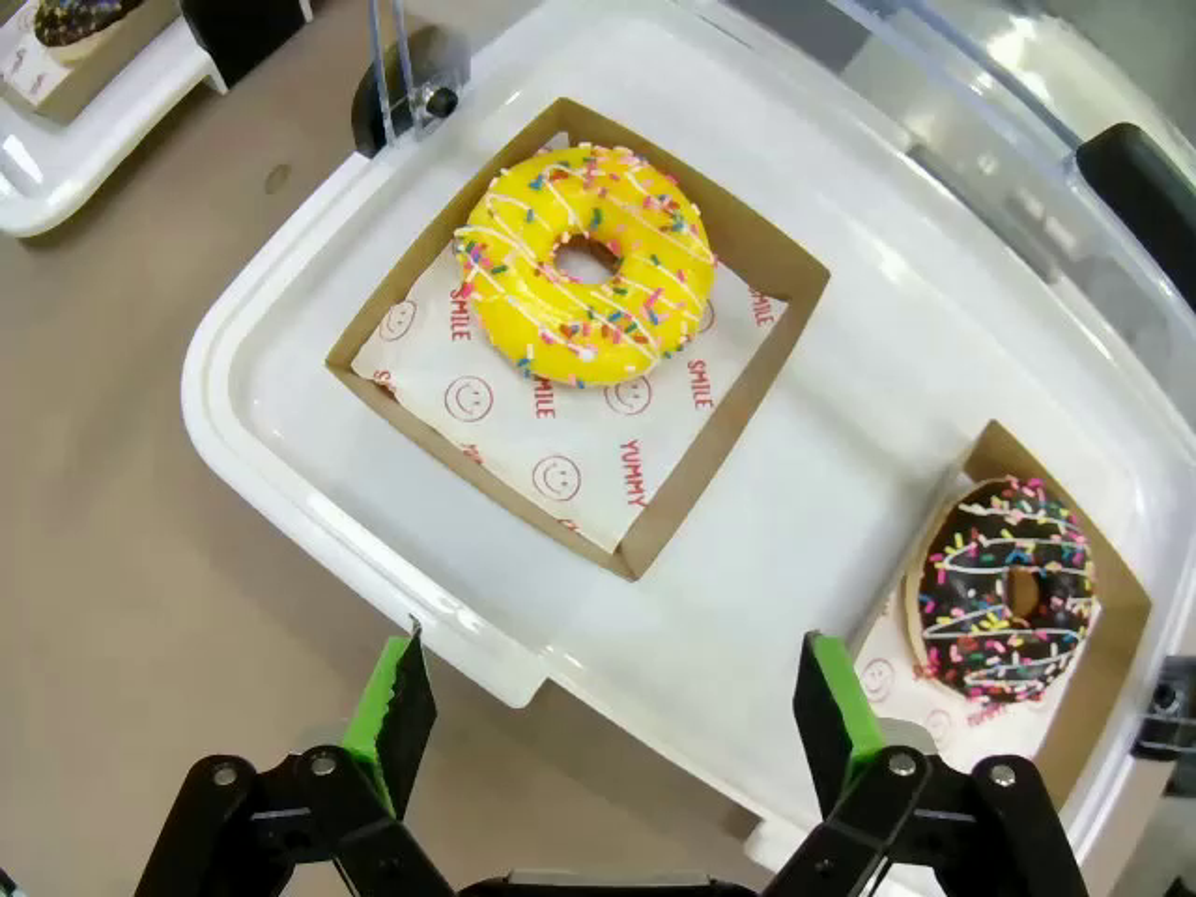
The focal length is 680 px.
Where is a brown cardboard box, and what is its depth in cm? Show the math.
Location: (744, 242)
Edge pixels: (433, 221), (739, 435)
Size in the image = √((739 − 433)² + (435 − 221)²) = 373 px
Physical size ≈ 13.6 cm
Depth = focal length × physical size / size in the image = 680 × 13.6 / 373 = 24.8 cm
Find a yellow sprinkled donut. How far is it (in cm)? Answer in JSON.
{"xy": [570, 331], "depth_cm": 22.5}
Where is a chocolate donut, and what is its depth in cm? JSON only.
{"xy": [998, 597], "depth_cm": 22.6}
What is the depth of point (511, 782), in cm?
23.5
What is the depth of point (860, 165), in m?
0.292
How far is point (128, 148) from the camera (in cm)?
23.0
